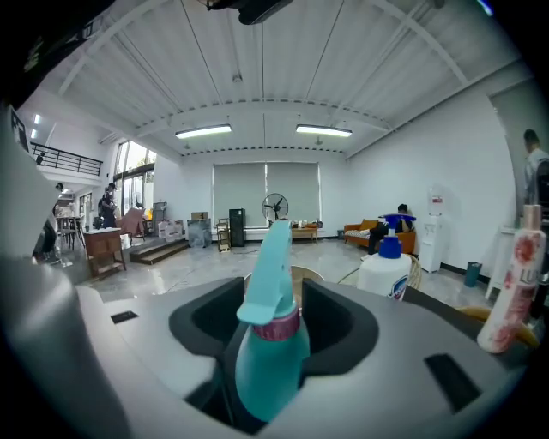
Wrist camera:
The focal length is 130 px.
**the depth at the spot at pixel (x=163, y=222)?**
Seen from the camera, the spot at pixel (x=163, y=222) lies at a depth of 289.5 cm.

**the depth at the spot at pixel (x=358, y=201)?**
Seen from the camera, the spot at pixel (x=358, y=201) lies at a depth of 338.6 cm.

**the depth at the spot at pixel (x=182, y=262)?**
Seen from the camera, the spot at pixel (x=182, y=262) lies at a depth of 209.2 cm.

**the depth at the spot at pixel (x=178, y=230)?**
Seen from the camera, the spot at pixel (x=178, y=230) lies at a depth of 327.6 cm.

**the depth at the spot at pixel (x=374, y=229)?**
Seen from the camera, the spot at pixel (x=374, y=229) lies at a depth of 203.0 cm.

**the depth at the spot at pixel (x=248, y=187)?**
Seen from the camera, the spot at pixel (x=248, y=187) lies at a depth of 383.0 cm.

